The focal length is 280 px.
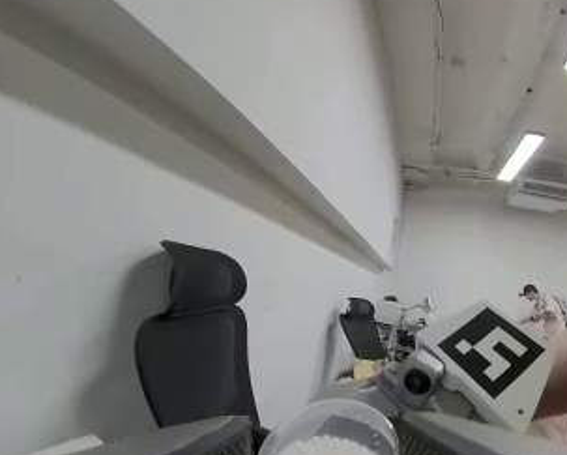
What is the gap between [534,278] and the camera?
3.478 metres

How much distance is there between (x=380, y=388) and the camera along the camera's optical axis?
16.4 centimetres

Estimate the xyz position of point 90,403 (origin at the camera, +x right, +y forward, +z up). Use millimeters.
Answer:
(-442, 500, -367)

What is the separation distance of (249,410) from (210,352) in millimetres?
287

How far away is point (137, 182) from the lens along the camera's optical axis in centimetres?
64.3

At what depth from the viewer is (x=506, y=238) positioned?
381.9 centimetres

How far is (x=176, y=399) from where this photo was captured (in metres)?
0.518

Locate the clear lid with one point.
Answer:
(328, 442)

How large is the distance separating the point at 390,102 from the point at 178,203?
8.850 ft

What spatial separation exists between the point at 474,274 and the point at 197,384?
15.290ft

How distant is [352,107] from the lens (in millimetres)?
1575

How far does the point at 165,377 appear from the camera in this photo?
1.675ft

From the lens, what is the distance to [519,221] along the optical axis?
3796mm

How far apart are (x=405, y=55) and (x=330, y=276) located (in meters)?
2.124

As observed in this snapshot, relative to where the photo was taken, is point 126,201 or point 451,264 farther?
point 451,264

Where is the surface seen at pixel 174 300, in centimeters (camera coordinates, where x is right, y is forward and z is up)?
(-22.4, 55.4, -14.4)

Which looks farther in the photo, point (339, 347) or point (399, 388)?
point (339, 347)

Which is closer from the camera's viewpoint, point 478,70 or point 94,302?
point 94,302
